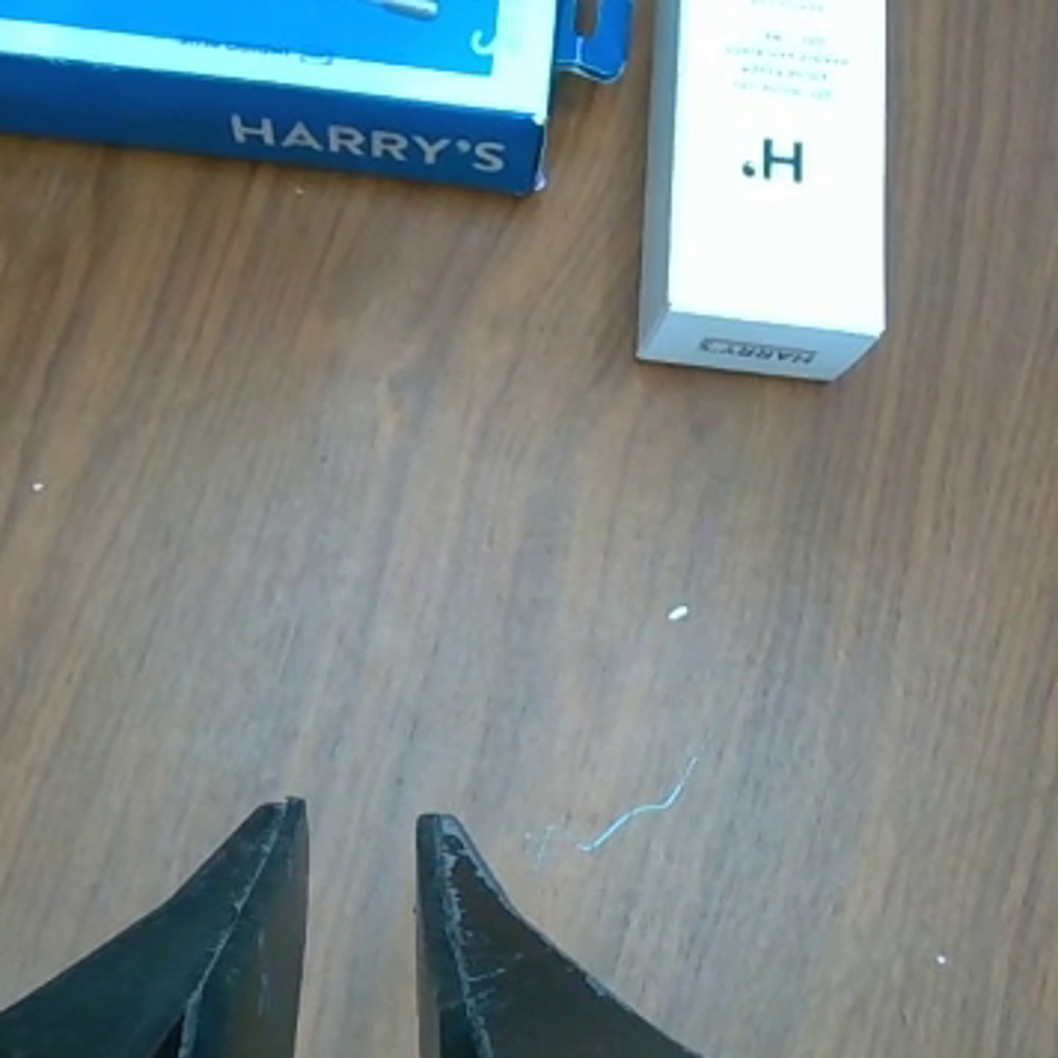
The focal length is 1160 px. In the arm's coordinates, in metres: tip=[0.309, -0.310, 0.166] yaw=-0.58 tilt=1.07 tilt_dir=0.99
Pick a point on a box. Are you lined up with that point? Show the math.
Box: pixel (765, 147)
Spot straight below the gripper: (386, 873)
Offset right in the picture ≈ 0.099 m
Offset up in the picture ≈ 0.184 m
Picture right, in the arm's axes = (cos(yaw), sin(yaw)) = (cos(-0.58), sin(-0.58)) = (0.836, -0.548)
Picture up, in the arm's axes = (-sin(yaw), cos(yaw)) = (0.548, 0.836)
Move = offset right × picture right + offset up × picture up = 0.099 × (0.836, -0.548) + 0.184 × (0.548, 0.836) = (0.184, 0.100) m
New position = tip + move = (0.309, -0.310) + (0.184, 0.100) = (0.493, -0.210) m
Distance to move = √(0.184² + 0.100²) = 0.209 m
Lined up (within 0.02 m)? 0.209 ≥ 0.02, so no
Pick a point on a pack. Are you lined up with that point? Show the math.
Pack: pixel (212, 43)
Spot straight below the gripper: (386, 873)
Offset right in the picture ≈ -0.045 m
Offset up in the picture ≈ 0.209 m
Picture right, in the arm's axes = (cos(yaw), sin(yaw)) = (cos(-0.58), sin(-0.58)) = (0.836, -0.548)
Picture up, in the arm's axes = (-sin(yaw), cos(yaw)) = (0.548, 0.836)
Move = offset right × picture right + offset up × picture up = -0.045 × (0.836, -0.548) + 0.209 × (0.548, 0.836) = (0.077, 0.199) m
New position = tip + move = (0.309, -0.310) + (0.077, 0.199) = (0.386, -0.111) m
Distance to move = √(0.077² + 0.199²) = 0.213 m
Lined up (within 0.02 m)? 0.213 ≥ 0.02, so no
